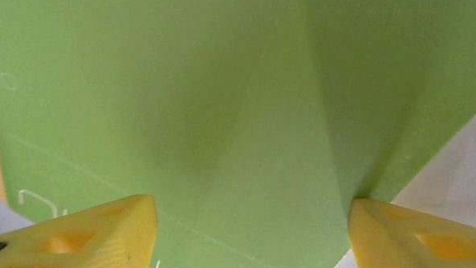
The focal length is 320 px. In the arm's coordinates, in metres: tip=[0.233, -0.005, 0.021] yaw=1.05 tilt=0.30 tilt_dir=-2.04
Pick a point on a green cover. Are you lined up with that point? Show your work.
Green cover: at (236, 50)
Going straight down, the gripper lands at: (261, 194)
Gap right in the image ≈ -0.008 m
Gap up in the image ≈ 0.047 m
Image right, in the arm's axes = (cos(yaw), sin(yaw)) = (cos(1.05), sin(1.05)) = (0.498, 0.867)
Image up, in the arm's axes = (-sin(yaw), cos(yaw)) = (-0.867, 0.498)
Move = gap right × image right + gap up × image up = -0.008 × (0.498, 0.867) + 0.047 × (-0.867, 0.498) = (-0.045, 0.016) m
Target = tip + move = (0.233, -0.005) + (-0.045, 0.016) = (0.188, 0.011) m
Distance to move = √((-0.045)² + 0.016²) = 0.048 m
Lined up (within 0.02 m)? 0.048 ≥ 0.02, so no
